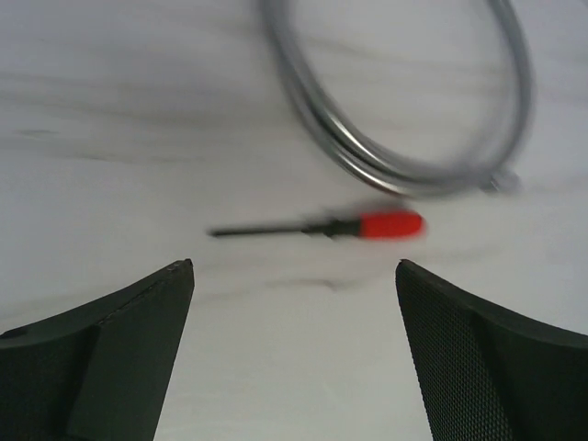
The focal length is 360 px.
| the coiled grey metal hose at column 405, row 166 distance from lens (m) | 0.287 |
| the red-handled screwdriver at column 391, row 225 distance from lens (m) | 0.273 |
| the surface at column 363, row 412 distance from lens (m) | 0.274 |
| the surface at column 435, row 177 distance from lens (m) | 0.297 |
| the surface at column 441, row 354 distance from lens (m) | 0.102 |
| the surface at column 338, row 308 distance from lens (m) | 0.272 |
